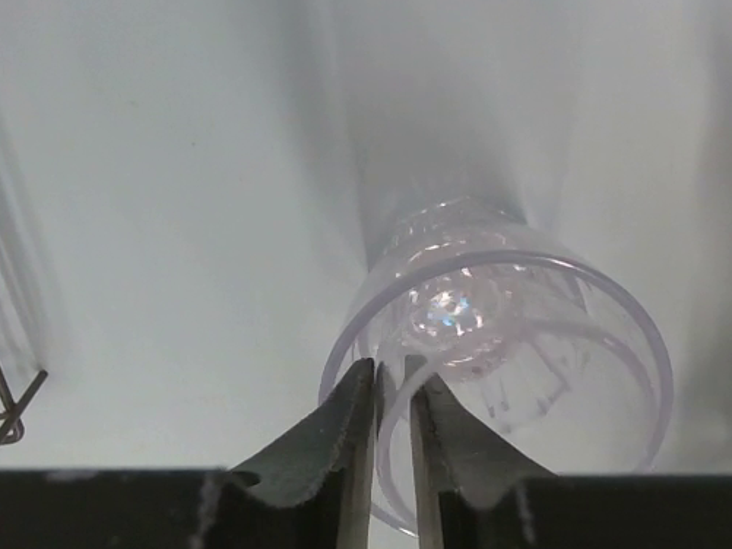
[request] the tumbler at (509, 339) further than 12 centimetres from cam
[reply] yes
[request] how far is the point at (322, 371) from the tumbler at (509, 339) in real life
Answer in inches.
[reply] 3.0 inches
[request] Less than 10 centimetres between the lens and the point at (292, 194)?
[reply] no
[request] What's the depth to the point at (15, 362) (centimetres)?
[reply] 23.9 centimetres
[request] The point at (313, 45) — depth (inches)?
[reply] 7.5 inches
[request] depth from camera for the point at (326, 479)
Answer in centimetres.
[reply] 7.3 centimetres
